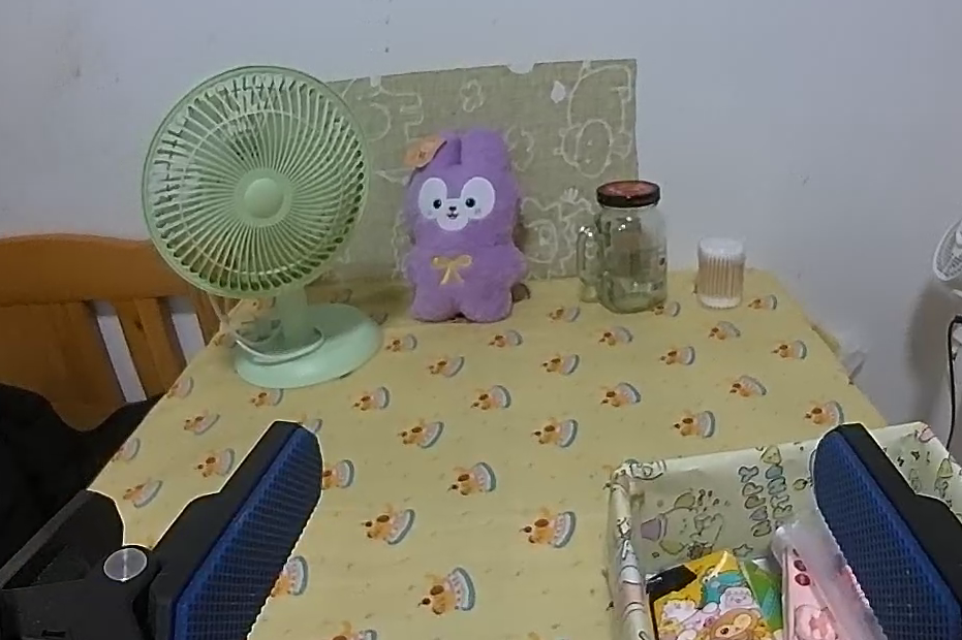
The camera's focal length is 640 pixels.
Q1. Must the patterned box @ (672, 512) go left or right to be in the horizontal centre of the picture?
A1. left

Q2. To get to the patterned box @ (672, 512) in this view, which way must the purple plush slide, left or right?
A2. right

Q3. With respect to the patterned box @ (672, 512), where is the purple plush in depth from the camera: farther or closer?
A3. farther

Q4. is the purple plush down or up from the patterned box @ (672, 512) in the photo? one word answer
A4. up

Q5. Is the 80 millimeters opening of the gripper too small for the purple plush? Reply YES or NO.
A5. YES

